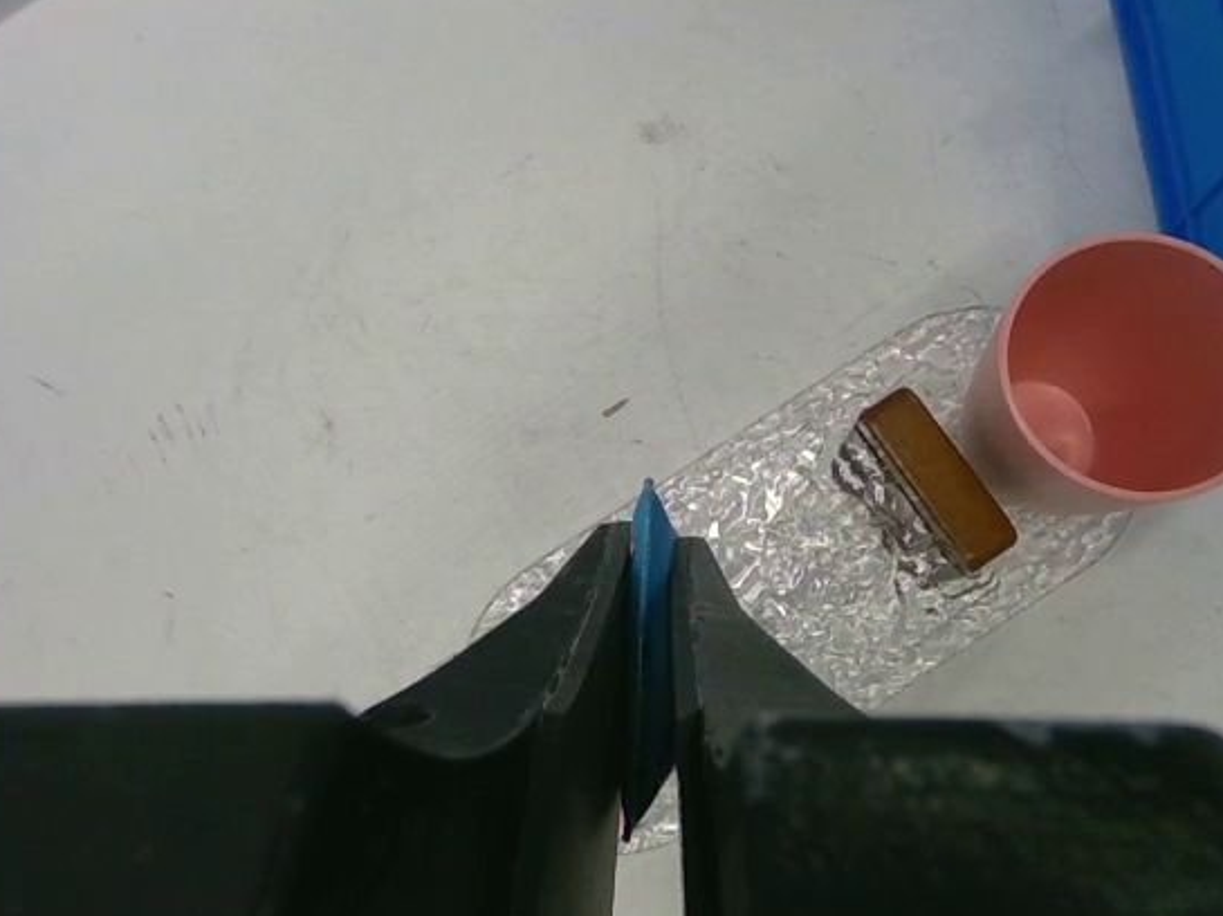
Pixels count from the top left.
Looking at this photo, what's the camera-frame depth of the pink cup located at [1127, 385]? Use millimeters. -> Approximately 313 mm.
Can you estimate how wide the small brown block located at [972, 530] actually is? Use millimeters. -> Approximately 20 mm.
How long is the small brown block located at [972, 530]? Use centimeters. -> Approximately 6 cm.
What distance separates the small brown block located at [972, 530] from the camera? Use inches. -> Approximately 10 in.
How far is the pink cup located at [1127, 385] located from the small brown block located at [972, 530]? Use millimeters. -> Approximately 98 mm.
